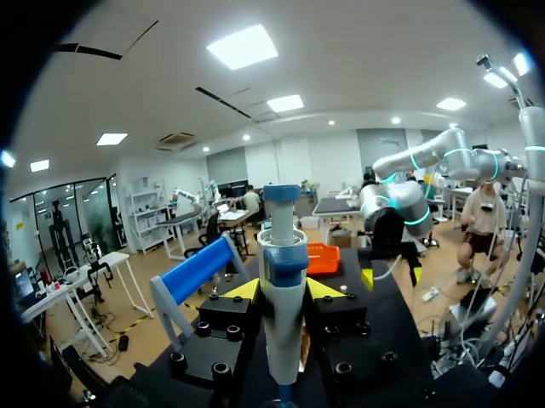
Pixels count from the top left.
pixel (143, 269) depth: 253.0 centimetres
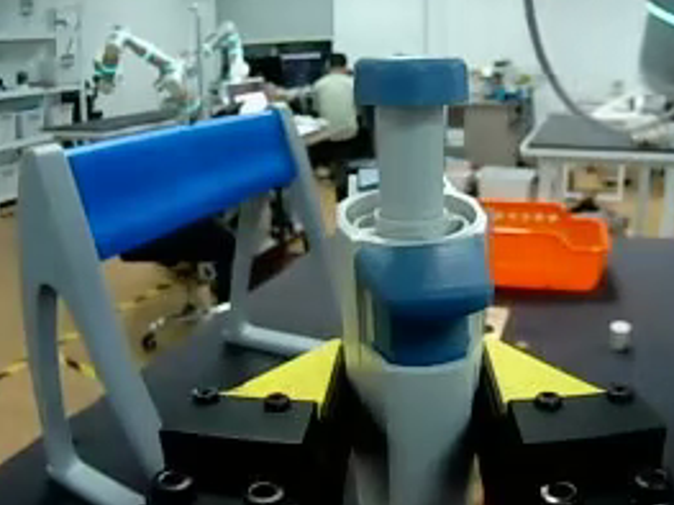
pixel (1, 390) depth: 173.3 centimetres
